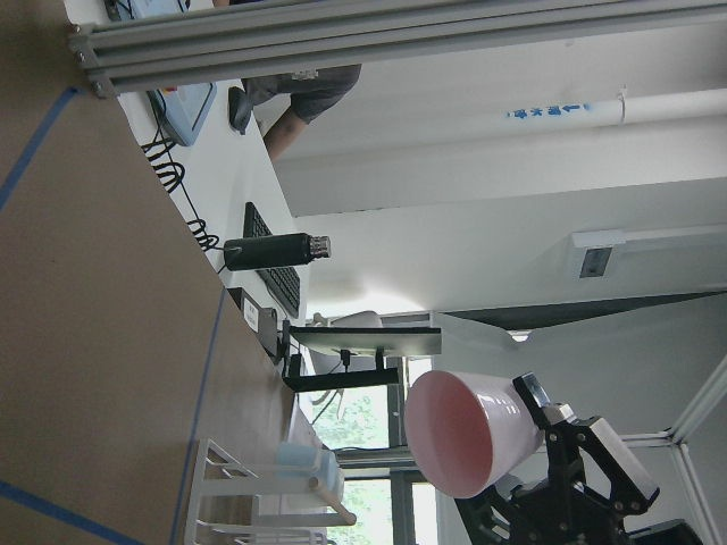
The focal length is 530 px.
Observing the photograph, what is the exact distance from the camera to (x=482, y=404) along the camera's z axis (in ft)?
1.292

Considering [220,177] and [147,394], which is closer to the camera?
[147,394]

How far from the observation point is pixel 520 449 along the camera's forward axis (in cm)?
41.7

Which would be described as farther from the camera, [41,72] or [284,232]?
[284,232]

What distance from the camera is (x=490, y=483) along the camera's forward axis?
39.2 cm

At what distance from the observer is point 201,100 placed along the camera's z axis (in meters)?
1.014

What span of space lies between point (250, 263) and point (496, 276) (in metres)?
2.000

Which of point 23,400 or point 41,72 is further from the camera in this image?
point 41,72

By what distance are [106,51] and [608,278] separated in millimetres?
2872

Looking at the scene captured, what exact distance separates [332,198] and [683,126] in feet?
5.496

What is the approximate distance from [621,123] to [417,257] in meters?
1.143

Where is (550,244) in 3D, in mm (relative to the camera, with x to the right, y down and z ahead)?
(940, -156, 2668)

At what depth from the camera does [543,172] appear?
96.09 inches

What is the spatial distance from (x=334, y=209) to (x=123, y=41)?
78.48 inches

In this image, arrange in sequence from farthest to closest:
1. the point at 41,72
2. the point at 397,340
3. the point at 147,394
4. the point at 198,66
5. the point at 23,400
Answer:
1. the point at 397,340
2. the point at 147,394
3. the point at 198,66
4. the point at 41,72
5. the point at 23,400

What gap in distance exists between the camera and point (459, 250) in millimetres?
2705

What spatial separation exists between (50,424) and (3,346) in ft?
0.280

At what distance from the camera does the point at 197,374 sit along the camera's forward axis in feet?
2.432

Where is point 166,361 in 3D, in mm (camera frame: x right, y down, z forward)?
(-248, 108, 664)

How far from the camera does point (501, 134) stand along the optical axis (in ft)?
8.227

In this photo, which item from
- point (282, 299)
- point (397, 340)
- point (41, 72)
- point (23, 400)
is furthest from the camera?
point (282, 299)

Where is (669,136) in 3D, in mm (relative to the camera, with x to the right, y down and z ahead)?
(1413, -643, 2436)

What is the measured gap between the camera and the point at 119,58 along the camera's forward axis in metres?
0.522
